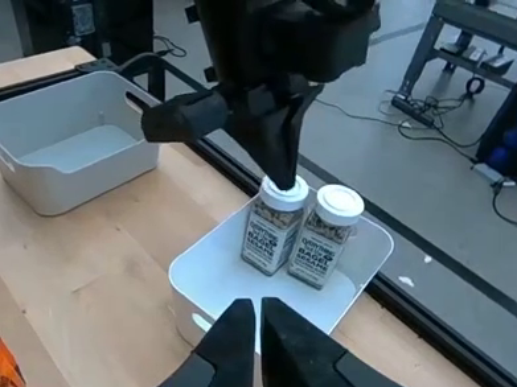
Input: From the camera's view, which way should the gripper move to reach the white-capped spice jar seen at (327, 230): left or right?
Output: Right
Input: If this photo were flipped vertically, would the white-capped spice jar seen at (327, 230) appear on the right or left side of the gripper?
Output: Right
